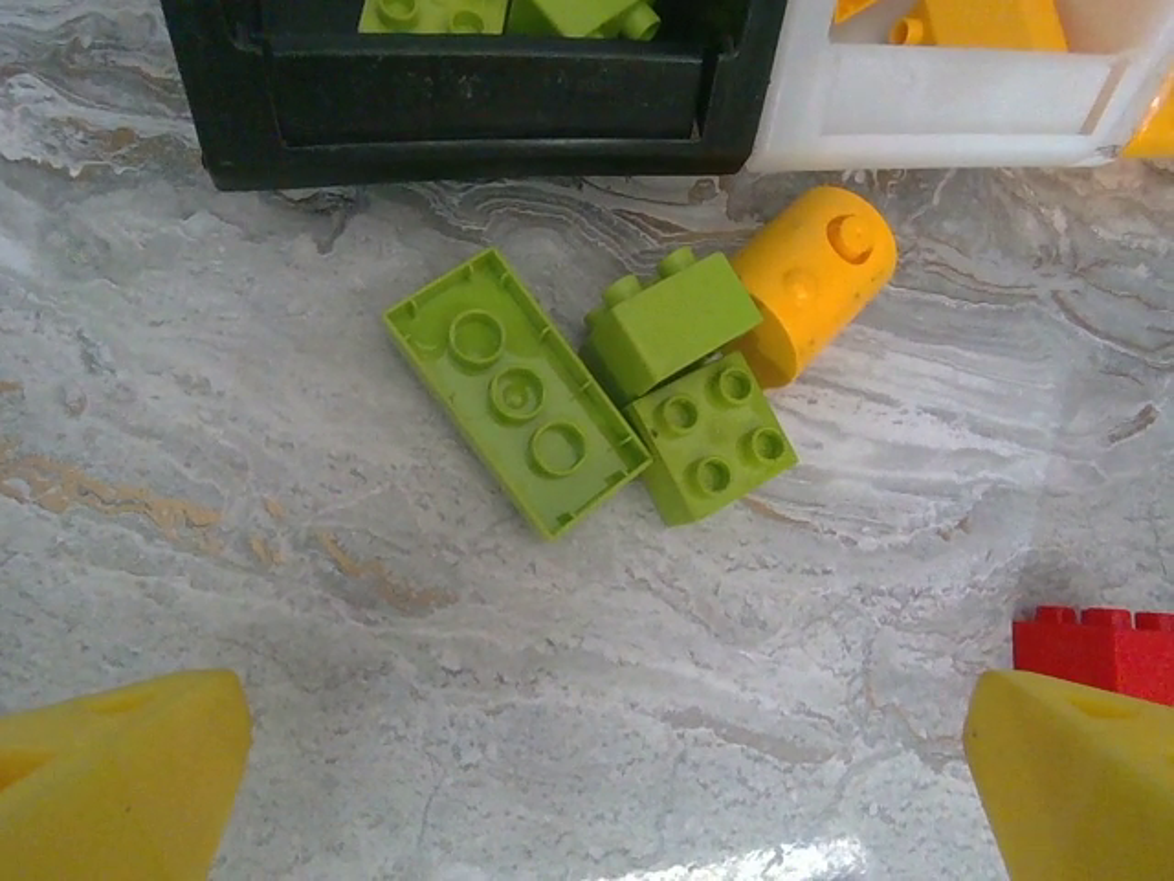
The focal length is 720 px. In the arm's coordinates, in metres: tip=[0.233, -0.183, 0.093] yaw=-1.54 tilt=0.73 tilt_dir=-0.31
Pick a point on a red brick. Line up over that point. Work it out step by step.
Red brick: pixel (1101, 646)
Where the gripper would land: (510, 667)
Error right in the picture ≈ 0.144 m
Error up in the picture ≈ 0.004 m
Picture right, in the arm's axes = (cos(yaw), sin(yaw)) = (cos(-1.54), sin(-1.54)) = (0.031, -1.000)
Picture up, in the arm's axes = (-sin(yaw), cos(yaw)) = (1.000, 0.031)
Move = error right · picture right + error up · picture up = 0.144 · (0.031, -1.000) + 0.004 · (1.000, 0.031) = (0.008, -0.144) m
Goal = tip + move = (0.233, -0.183) + (0.008, -0.144) = (0.241, -0.327) m
Distance to move = √(0.008² + (-0.144)²) = 0.144 m
Lined up before moving (within 0.02 m)? 0.144 ≥ 0.02, so no
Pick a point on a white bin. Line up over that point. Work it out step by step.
White bin: pixel (936, 101)
Where the gripper would land: (510, 667)
Error right in the picture ≈ 0.098 m
Error up in the picture ≈ 0.138 m
Picture right, in the arm's axes = (cos(yaw), sin(yaw)) = (cos(-1.54), sin(-1.54)) = (0.031, -1.000)
Picture up, in the arm's axes = (-sin(yaw), cos(yaw)) = (1.000, 0.031)
Move = error right · picture right + error up · picture up = 0.098 · (0.031, -1.000) + 0.138 · (1.000, 0.031) = (0.141, -0.094) m
Goal = tip + move = (0.233, -0.183) + (0.141, -0.094) = (0.374, -0.277) m
Distance to move = √(0.141² + (-0.094)²) = 0.169 m
Lined up before moving (within 0.02 m)? 0.169 ≥ 0.02, so no
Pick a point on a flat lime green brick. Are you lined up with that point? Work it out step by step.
Flat lime green brick: pixel (518, 391)
Where the gripper would land: (510, 667)
Error right in the picture ≈ -0.001 m
Error up in the picture ≈ 0.062 m
Picture right, in the arm's axes = (cos(yaw), sin(yaw)) = (cos(-1.54), sin(-1.54)) = (0.031, -1.000)
Picture up, in the arm's axes = (-sin(yaw), cos(yaw)) = (1.000, 0.031)
Move = error right · picture right + error up · picture up = -0.001 · (0.031, -1.000) + 0.062 · (1.000, 0.031) = (0.062, 0.003) m
Goal = tip + move = (0.233, -0.183) + (0.062, 0.003) = (0.295, -0.180) m
Distance to move = √(0.062² + 0.003²) = 0.062 m
Lined up (within 0.02 m)? 0.062 ≥ 0.02, so no
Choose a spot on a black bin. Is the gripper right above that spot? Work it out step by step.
Black bin: pixel (459, 111)
Where the gripper would land: (510, 667)
Error right in the picture ≈ -0.020 m
Error up in the picture ≈ 0.114 m
Picture right, in the arm's axes = (cos(yaw), sin(yaw)) = (cos(-1.54), sin(-1.54)) = (0.031, -1.000)
Picture up, in the arm's axes = (-sin(yaw), cos(yaw)) = (1.000, 0.031)
Move = error right · picture right + error up · picture up = -0.020 · (0.031, -1.000) + 0.114 · (1.000, 0.031) = (0.113, 0.024) m
Goal = tip + move = (0.233, -0.183) + (0.113, 0.024) = (0.346, -0.159) m
Distance to move = √(0.113² + 0.024²) = 0.116 m
Lined up (within 0.02 m)? 0.116 ≥ 0.02, so no
